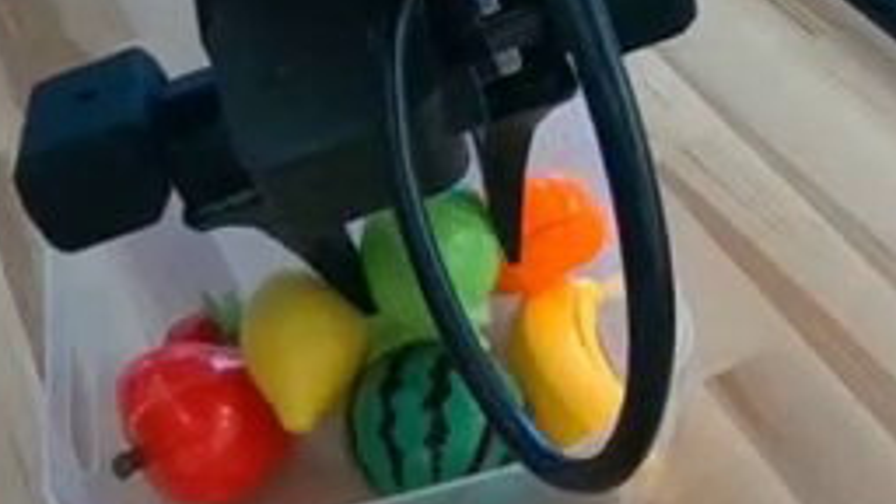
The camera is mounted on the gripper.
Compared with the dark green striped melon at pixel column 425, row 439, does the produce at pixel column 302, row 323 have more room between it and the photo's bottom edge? yes
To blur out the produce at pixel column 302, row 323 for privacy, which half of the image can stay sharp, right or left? right
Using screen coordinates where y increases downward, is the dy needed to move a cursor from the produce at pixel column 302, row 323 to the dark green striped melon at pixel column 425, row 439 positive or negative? positive
